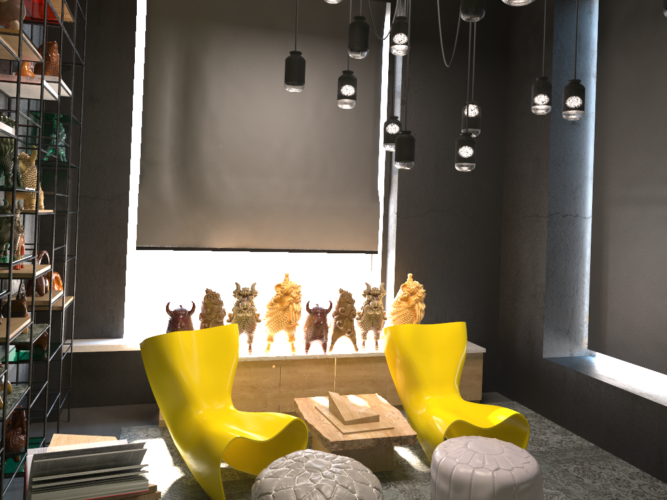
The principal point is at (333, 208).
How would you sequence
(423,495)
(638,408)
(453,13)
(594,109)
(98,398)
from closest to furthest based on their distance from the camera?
(423,495) < (638,408) < (98,398) < (594,109) < (453,13)

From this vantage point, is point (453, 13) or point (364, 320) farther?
point (453, 13)

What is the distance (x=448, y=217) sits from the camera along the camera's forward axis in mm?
5431

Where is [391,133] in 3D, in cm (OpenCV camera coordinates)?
(39, -50, 386)

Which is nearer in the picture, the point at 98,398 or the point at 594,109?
the point at 98,398

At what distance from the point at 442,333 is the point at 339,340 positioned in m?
1.19

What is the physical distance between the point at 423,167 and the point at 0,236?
3.63m

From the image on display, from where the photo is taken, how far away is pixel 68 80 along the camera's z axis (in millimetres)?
4420

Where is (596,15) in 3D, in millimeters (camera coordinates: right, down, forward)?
(2329, -1701, 5092)

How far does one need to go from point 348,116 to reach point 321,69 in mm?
492

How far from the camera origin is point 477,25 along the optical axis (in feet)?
18.1

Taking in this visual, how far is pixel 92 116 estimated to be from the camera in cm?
475

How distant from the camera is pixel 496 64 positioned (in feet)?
18.3

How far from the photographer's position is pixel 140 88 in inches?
202

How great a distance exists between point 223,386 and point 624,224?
3370mm

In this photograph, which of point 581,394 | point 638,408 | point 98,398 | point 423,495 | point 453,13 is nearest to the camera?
point 423,495

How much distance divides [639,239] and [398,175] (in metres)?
2.04

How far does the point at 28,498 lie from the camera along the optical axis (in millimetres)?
2057

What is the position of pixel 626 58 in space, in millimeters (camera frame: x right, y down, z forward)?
(2401, -1231, 4725)

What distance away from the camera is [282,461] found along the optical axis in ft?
9.88

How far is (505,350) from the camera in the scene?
547 centimetres

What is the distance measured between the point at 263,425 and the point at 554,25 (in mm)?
3997

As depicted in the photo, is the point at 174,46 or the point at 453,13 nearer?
the point at 174,46
